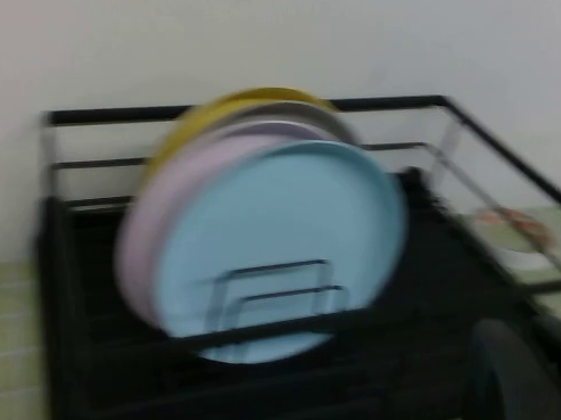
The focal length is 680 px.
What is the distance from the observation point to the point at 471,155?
0.80 m

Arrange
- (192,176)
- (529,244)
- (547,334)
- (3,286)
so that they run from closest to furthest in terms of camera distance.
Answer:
1. (547,334)
2. (192,176)
3. (3,286)
4. (529,244)

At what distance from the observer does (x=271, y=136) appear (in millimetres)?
502

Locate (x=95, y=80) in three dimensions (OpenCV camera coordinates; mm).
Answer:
(-158, -111, 579)

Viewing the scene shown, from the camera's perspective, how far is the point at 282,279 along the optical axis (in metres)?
0.55

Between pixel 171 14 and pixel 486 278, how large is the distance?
386mm

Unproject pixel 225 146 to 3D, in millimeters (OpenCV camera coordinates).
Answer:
(-39, -46, 488)

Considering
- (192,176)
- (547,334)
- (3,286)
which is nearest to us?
(547,334)

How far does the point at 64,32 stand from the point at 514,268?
55.7 cm

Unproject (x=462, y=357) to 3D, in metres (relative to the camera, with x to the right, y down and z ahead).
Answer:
(0.152, 0.124, 0.590)

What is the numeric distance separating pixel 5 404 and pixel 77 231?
0.20m

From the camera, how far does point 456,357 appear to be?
0.59m

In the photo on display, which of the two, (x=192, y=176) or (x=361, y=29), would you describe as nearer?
(x=192, y=176)

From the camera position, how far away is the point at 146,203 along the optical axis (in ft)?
1.59

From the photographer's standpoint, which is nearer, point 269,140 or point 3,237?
point 269,140

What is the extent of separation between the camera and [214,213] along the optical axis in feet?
1.64

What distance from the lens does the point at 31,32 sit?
53.9 cm

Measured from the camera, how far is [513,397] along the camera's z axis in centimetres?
8.8

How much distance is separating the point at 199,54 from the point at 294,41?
0.292 feet

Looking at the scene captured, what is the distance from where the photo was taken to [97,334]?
559mm

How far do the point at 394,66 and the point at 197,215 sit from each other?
0.30m

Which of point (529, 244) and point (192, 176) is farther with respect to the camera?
point (529, 244)

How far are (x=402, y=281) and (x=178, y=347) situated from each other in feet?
1.03
